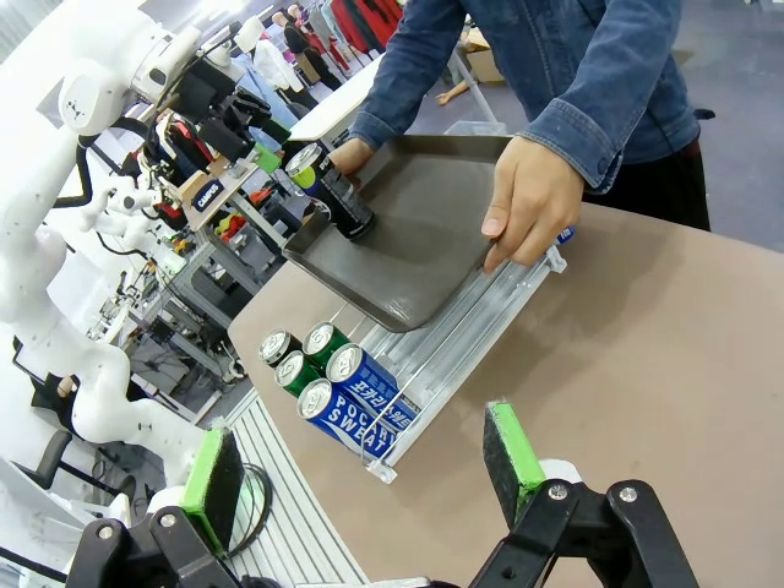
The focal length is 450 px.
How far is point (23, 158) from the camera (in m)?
2.429
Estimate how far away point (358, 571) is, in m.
0.620
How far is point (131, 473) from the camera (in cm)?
277.7
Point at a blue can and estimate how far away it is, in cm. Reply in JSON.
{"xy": [325, 407], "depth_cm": 48.0}
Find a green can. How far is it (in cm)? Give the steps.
Pixel: (325, 337)
Opposite edges: (310, 360), (337, 330)
Size in the image = √((337 - 310)² + (360 - 330)²) = 40 px
Actual size ≈ 5.1 cm
Depth = focal length · actual size / size in the image = 450 · 5.1 / 40 = 57.4 cm
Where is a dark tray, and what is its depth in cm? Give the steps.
Pixel: (429, 192)
Opposite edges: (343, 296), (502, 137)
Size in the image = √((502 - 343)² + (296 - 137)²) = 225 px
Actual size ≈ 28.6 cm
Depth = focal length · actual size / size in the image = 450 · 28.6 / 225 = 57.2 cm
